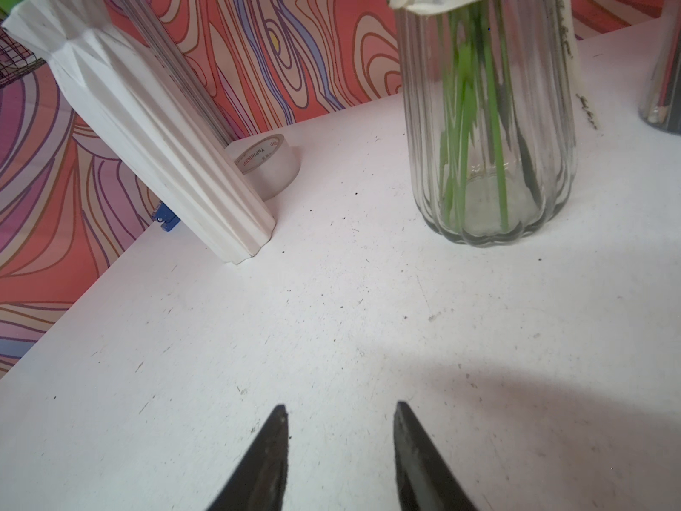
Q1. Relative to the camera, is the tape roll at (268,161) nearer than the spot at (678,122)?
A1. Nope.

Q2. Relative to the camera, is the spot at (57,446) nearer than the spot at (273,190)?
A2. Yep.

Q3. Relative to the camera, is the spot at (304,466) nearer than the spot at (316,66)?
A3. Yep.

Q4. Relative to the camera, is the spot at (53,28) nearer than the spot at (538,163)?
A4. Nope.

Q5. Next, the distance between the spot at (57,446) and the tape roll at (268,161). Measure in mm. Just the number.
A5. 360

